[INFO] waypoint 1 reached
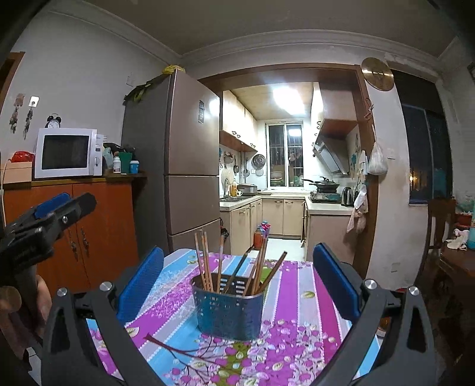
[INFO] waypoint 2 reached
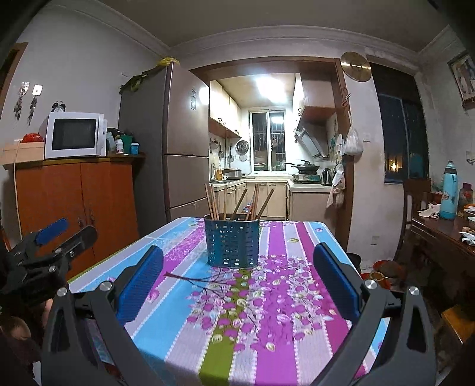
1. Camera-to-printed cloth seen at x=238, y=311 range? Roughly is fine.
The printed cloth seen at x=238, y=311 sits about 0.31m away.
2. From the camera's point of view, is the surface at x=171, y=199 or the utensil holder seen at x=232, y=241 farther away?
The farther one is the surface at x=171, y=199.
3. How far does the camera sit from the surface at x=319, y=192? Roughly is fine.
Roughly 1.74m from the viewpoint.
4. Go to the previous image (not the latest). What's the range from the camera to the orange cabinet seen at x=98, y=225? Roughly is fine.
Close to 0.75m.
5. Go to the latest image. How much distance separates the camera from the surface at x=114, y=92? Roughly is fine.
It's 1.10m away.
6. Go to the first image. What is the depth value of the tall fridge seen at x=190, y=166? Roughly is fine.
It's about 1.13m away.
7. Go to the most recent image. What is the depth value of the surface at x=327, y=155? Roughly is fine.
About 2.20m from the camera.
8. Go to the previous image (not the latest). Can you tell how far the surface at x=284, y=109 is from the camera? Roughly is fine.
2.96m or so.
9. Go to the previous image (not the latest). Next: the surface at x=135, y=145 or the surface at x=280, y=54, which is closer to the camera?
The surface at x=135, y=145 is closer.
